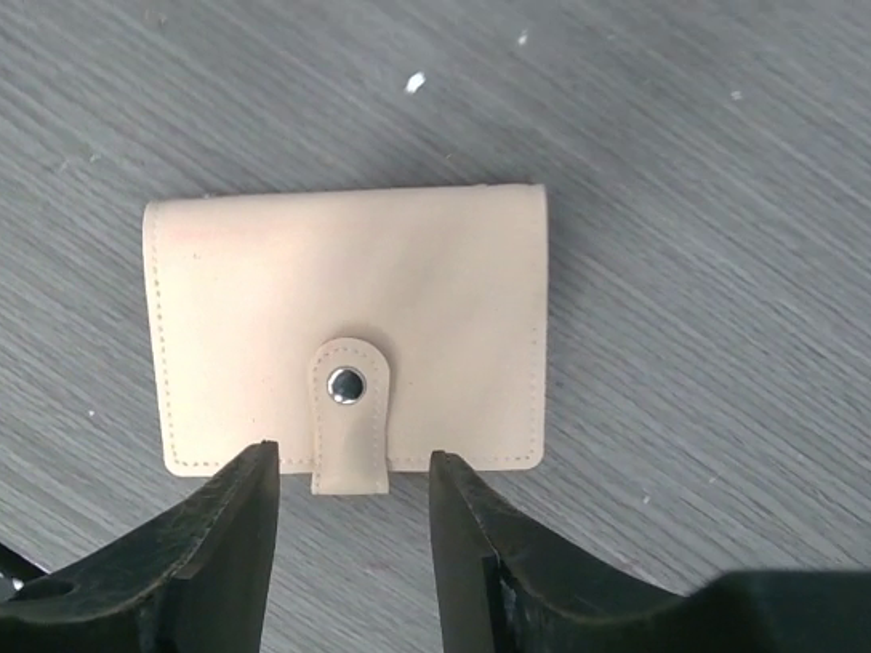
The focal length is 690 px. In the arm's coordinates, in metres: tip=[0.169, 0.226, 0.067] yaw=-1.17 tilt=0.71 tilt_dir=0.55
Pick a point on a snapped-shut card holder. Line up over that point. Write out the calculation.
Snapped-shut card holder: at (349, 303)
Spot straight below the gripper: (366, 425)
Offset right in the image ≈ -0.005 m
Offset up in the image ≈ 0.032 m
Image right, in the arm's axes = (cos(yaw), sin(yaw)) = (cos(-1.17), sin(-1.17)) = (0.390, -0.921)
Image up, in the arm's axes = (-sin(yaw), cos(yaw)) = (0.921, 0.390)
Move = offset right × image right + offset up × image up = -0.005 × (0.390, -0.921) + 0.032 × (0.921, 0.390) = (0.028, 0.017) m
Target = tip + move = (0.169, 0.226) + (0.028, 0.017) = (0.197, 0.243) m
Distance to move = √(0.028² + 0.017²) = 0.033 m
Lined up to begin with (within 0.02 m)? 0.033 ≥ 0.02, so no
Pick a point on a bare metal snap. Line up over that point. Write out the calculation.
Bare metal snap: at (345, 380)
Spot straight below the gripper: (366, 425)
Offset right in the image ≈ -0.006 m
Offset up in the image ≈ 0.012 m
Image right, in the arm's axes = (cos(yaw), sin(yaw)) = (cos(-1.17), sin(-1.17)) = (0.390, -0.921)
Image up, in the arm's axes = (-sin(yaw), cos(yaw)) = (0.921, 0.390)
Move = offset right × image right + offset up × image up = -0.006 × (0.390, -0.921) + 0.012 × (0.921, 0.390) = (0.009, 0.010) m
Target = tip + move = (0.169, 0.226) + (0.009, 0.010) = (0.178, 0.236) m
Distance to move = √(0.009² + 0.010²) = 0.013 m
Lined up to begin with (within 0.02 m)? 0.013 < 0.02, so yes
